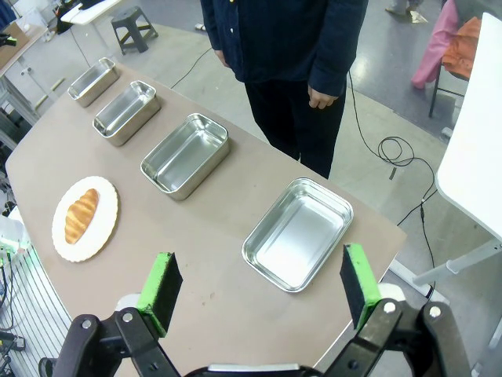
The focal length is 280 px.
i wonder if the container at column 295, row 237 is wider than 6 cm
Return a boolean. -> True
